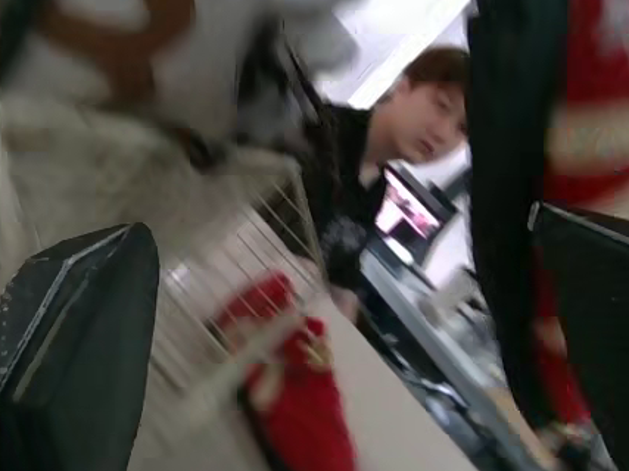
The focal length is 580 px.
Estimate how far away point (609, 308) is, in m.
0.079
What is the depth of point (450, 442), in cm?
66.9
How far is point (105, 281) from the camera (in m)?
0.074
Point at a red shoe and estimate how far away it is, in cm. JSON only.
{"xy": [289, 398], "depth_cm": 40.6}
